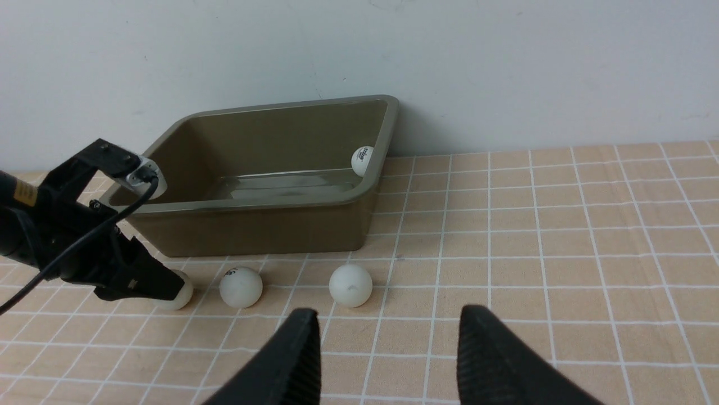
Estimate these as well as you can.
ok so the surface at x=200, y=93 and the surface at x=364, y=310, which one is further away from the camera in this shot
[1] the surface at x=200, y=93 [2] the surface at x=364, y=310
1
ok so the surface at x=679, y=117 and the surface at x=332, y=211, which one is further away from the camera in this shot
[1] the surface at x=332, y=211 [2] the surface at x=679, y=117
2
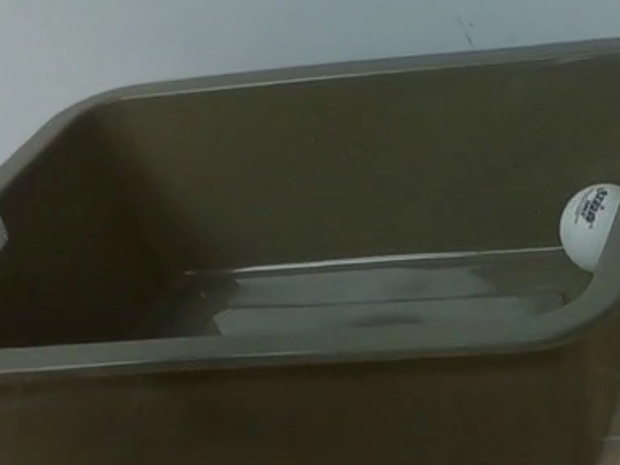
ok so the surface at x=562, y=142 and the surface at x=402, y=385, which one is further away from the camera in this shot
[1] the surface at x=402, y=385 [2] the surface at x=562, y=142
2
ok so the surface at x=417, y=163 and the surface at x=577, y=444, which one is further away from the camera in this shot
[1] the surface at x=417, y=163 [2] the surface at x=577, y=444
1
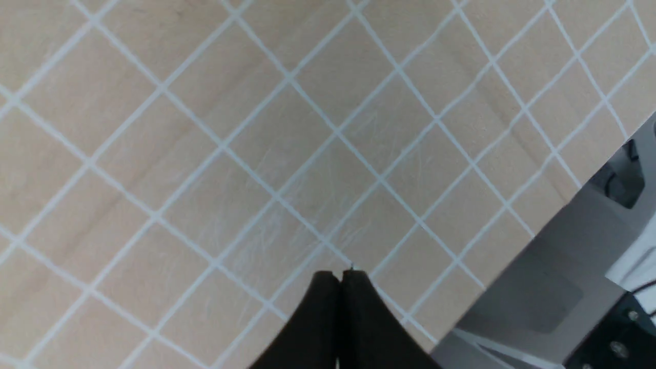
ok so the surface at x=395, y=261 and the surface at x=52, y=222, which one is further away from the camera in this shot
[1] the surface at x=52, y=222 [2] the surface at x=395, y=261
2
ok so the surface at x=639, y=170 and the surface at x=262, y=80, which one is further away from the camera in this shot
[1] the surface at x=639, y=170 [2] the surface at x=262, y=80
1
